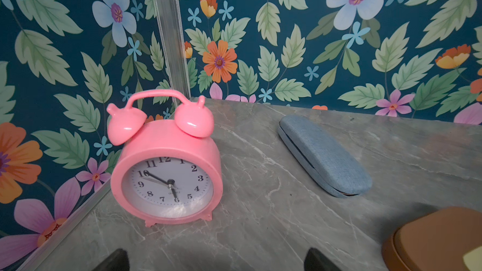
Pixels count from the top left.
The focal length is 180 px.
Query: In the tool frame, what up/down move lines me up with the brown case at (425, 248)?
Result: Down 4.8 cm
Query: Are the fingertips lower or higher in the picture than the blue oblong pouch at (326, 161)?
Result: Lower
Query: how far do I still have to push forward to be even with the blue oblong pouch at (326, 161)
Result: Around 14.0 cm
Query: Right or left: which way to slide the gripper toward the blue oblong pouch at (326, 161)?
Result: Right
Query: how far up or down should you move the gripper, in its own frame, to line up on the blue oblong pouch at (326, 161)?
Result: Down 2.3 cm
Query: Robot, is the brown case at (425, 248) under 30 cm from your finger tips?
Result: Yes
